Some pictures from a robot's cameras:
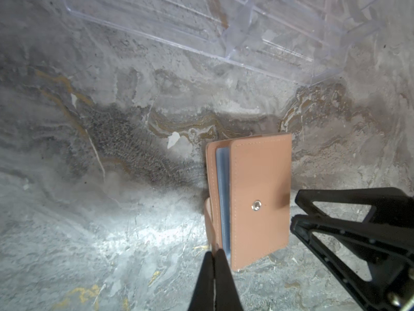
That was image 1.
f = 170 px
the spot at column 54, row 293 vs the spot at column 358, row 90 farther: The spot at column 358, row 90
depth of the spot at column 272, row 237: 15.6 centimetres
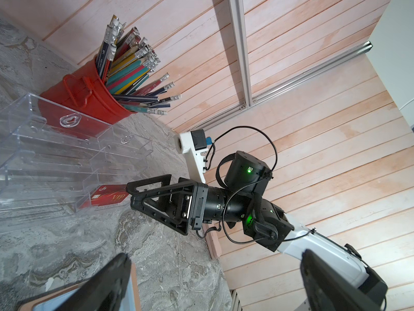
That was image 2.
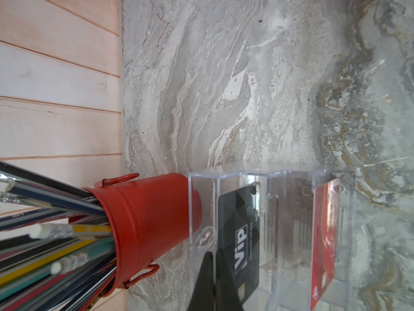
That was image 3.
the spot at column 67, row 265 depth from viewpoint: 9.9 centimetres
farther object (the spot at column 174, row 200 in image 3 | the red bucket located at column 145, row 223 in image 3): The spot at column 174, row 200 in image 3
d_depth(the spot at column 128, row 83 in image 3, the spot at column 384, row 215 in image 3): 17.6 centimetres
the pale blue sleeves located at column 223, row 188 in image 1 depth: 13.4 centimetres
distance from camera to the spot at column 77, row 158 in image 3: 31.0 centimetres
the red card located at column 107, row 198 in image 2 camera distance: 30.8 centimetres
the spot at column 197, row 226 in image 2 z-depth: 24.5 centimetres
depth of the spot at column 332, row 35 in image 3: 14.7 centimetres
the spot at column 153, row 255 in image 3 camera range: 17.8 centimetres
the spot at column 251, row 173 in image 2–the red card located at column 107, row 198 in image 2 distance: 25.3 centimetres
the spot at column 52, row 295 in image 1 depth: 11.6 centimetres
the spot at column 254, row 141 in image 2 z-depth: 86.3 centimetres
